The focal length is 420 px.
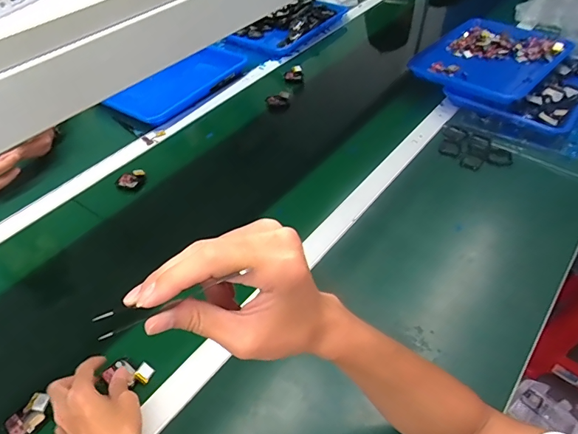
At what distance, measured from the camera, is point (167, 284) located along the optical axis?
0.234 meters

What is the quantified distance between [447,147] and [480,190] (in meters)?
0.107

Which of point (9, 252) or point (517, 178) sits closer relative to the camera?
point (517, 178)

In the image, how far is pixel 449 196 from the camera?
0.771 meters

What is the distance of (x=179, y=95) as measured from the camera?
3.567 feet

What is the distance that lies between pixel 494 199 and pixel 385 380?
53.9 cm

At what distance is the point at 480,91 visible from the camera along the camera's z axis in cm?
85.4

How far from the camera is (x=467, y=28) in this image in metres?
1.036

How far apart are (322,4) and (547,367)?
1.211 meters

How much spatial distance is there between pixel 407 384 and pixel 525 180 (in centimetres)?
57.2

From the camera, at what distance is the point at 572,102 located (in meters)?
0.847

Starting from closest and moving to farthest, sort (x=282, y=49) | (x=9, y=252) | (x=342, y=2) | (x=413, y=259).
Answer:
(x=413, y=259) < (x=282, y=49) < (x=9, y=252) < (x=342, y=2)

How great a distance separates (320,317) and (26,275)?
118.8cm

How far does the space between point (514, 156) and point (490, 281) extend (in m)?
0.307

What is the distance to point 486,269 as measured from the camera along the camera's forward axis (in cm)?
62.0

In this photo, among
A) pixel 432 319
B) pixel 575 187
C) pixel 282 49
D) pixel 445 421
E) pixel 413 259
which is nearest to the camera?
pixel 445 421

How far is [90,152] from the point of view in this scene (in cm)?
86.1

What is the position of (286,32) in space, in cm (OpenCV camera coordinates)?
(-0.7, -50.9, 117.8)

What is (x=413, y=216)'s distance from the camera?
710mm

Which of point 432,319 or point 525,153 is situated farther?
point 525,153

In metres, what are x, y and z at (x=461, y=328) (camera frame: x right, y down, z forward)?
(0.229, 0.148, 0.558)

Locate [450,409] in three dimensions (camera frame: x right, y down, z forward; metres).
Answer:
(0.147, 0.175, 0.381)

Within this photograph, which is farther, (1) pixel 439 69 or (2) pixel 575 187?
(1) pixel 439 69
